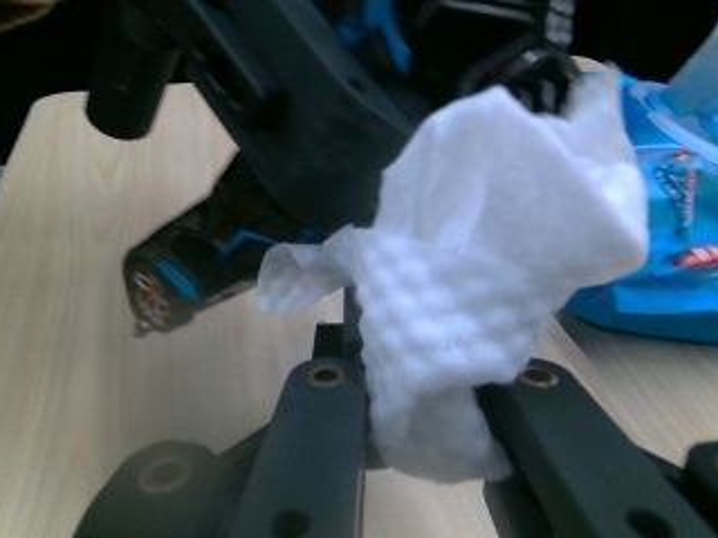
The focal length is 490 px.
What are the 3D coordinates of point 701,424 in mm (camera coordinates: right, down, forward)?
(148, 67, 210)

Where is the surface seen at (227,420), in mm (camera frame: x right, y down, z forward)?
(-55, 63, 203)

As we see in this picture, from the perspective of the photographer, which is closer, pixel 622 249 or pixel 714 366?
pixel 622 249

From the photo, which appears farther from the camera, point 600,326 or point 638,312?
point 600,326

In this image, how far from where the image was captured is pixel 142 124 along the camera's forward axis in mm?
173

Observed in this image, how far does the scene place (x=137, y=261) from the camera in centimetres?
13.3

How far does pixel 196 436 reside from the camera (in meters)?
0.197

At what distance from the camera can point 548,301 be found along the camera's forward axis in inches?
2.81

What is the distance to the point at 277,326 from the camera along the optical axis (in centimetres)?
24.3

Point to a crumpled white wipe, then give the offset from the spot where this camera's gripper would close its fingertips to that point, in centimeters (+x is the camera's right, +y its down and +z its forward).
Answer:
(494, 263), offset (1.1, -0.7, -4.2)

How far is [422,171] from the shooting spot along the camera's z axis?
0.234 ft

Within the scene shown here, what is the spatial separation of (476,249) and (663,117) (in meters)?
0.240

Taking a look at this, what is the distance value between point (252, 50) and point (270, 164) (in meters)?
0.017

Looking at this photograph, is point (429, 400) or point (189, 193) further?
point (189, 193)

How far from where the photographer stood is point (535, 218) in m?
0.067

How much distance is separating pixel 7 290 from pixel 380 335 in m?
0.262

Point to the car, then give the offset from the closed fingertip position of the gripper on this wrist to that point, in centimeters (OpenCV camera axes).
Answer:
(221,258), offset (-4.2, -0.9, 0.7)

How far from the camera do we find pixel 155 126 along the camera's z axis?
1.335 feet
